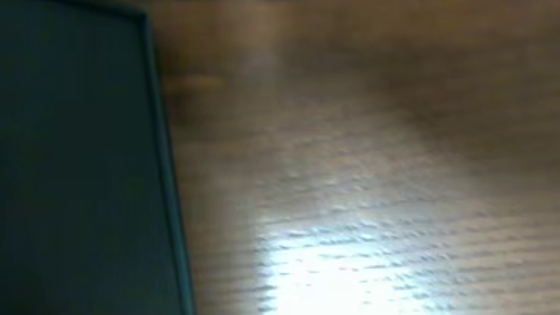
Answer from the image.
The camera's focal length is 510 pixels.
the surface at [42, 269] depth: 10 centimeters
viewer distance to the surface at [244, 0]: 14 centimeters
range delta the surface at [182, 137] minus the surface at [50, 84]: 4 centimeters
3D dist the surface at [354, 281] to the surface at [182, 137]: 7 centimeters
the surface at [197, 152] distance from lens: 15 centimeters
